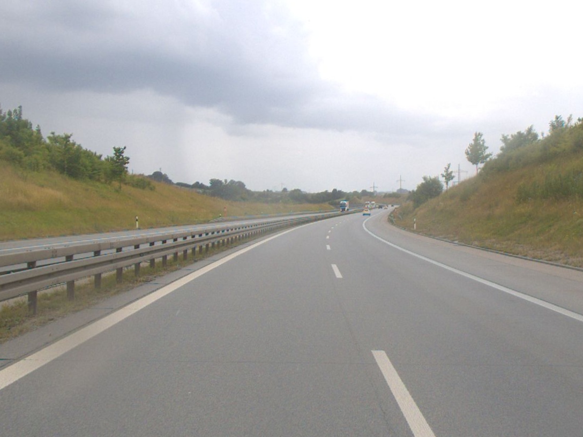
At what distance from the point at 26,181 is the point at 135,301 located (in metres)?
70.0

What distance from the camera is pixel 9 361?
8.89 m

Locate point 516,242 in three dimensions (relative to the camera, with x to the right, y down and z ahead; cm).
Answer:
(1058, 109, 4018)

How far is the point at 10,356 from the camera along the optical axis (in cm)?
915

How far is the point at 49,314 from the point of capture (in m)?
13.0

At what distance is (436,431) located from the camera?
6.12 metres

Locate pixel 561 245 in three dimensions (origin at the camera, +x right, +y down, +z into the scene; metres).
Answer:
(10.94, 1.05, 34.44)

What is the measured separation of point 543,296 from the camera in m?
16.9

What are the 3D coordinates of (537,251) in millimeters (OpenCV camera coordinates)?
(9967, 1293, 34626)

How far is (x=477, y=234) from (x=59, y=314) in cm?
4006

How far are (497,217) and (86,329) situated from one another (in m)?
48.2

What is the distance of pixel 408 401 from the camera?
23.5ft

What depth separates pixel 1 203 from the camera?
198ft

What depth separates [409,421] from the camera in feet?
21.2

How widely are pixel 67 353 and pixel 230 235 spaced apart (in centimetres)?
3102

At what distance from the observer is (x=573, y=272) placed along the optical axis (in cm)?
2474

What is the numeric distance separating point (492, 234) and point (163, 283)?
32.5 metres

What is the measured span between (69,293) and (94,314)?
2586 mm
